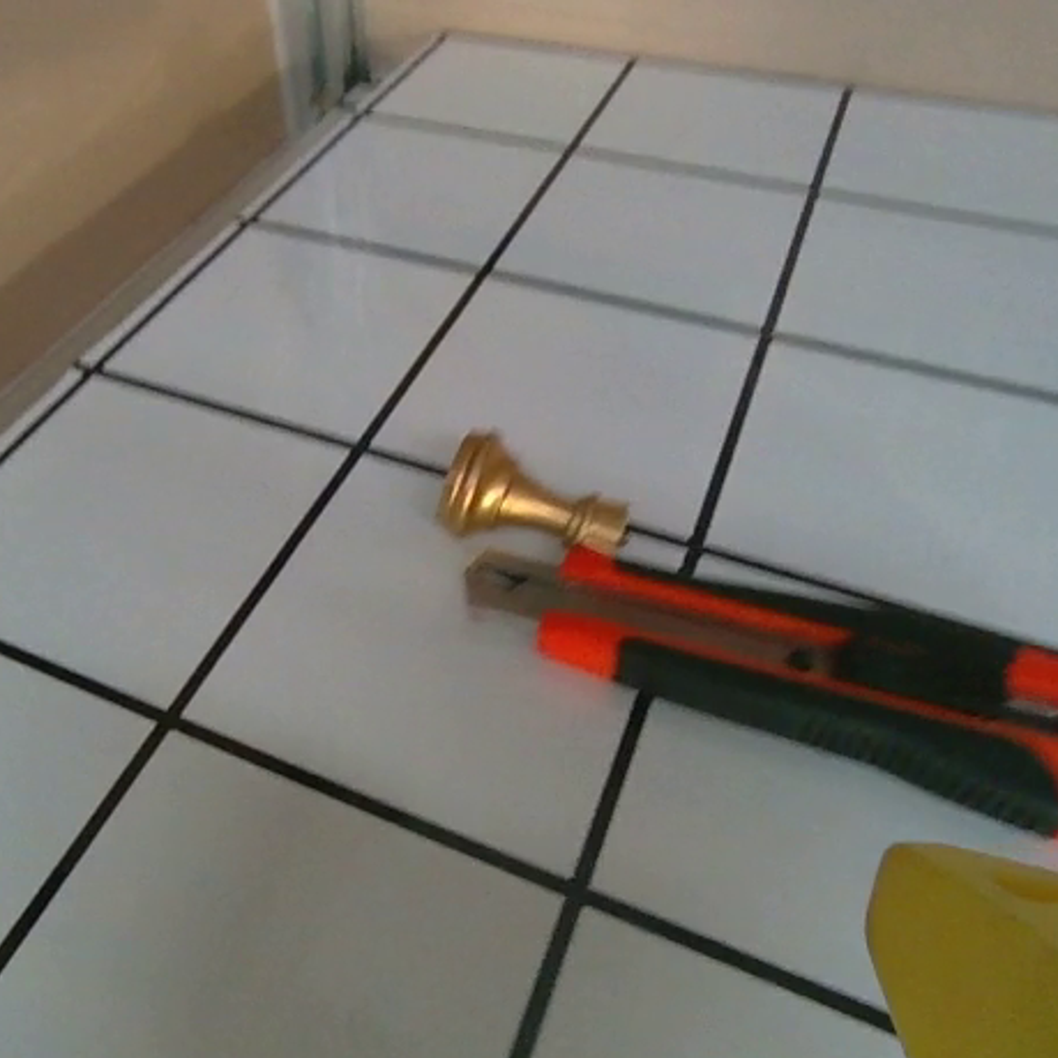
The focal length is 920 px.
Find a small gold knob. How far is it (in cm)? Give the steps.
Location: (512, 492)
Edges: (446, 480), (625, 502)
Span in the image = √((625 − 446)² + (502 − 480)²) = 180 px
Real span ≈ 4.7 cm
Distance = focal length × real span / span in the image = 920 × 4.7 / 180 = 24.0 cm
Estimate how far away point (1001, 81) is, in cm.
39.0
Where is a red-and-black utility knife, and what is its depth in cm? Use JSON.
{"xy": [824, 681], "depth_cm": 19.7}
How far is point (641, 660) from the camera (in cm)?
20.4
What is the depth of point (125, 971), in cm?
17.9
